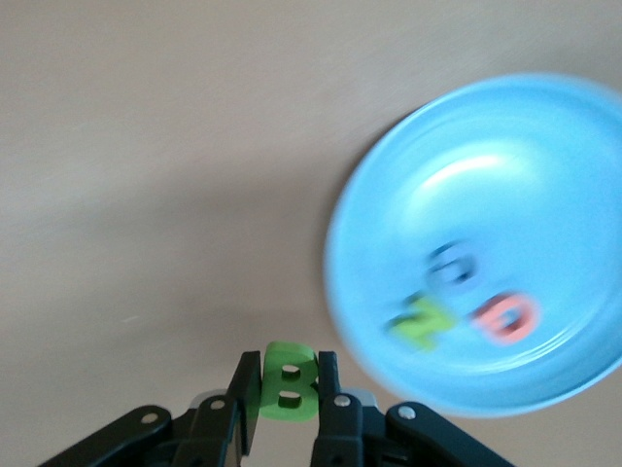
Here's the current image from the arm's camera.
**Question:** How far is the point at (121, 292) from where the picture was taken in mm? Roughly is fine.
**Answer:** 243 millimeters

**Question:** How far back from the lens is the point at (179, 434) in mm? Roughly is fine.
**Answer:** 109 millimeters

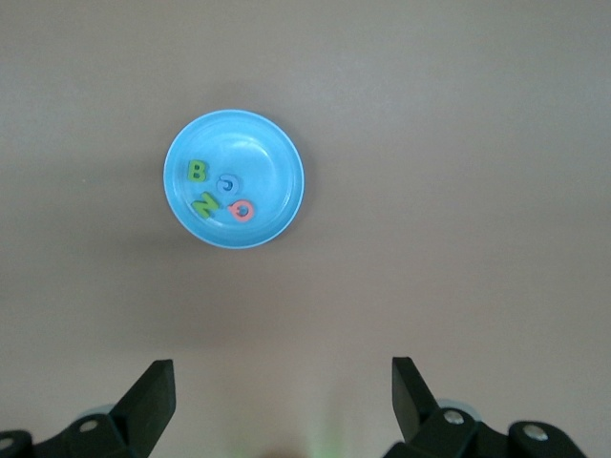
**Question:** How far is the point at (24, 207) from where the picture was taken in mm? Roughly is fine.
**Answer:** 547 millimeters

**Question:** How far back from the lens is the point at (89, 165) in mm? Roughly is fine.
**Answer:** 534 millimeters

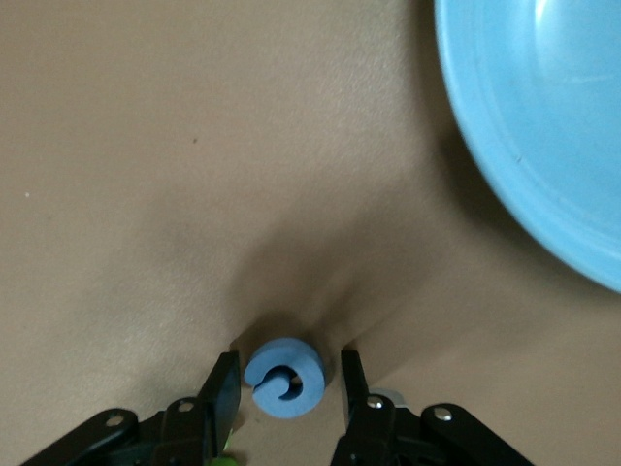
**Question:** How far is the point at (438, 207) from where the picture was taken in mm? Roughly is fine.
**Answer:** 139 millimeters

**Question:** How far back from the lens is the point at (479, 398) in mm? Roughly is fine.
**Answer:** 151 millimeters

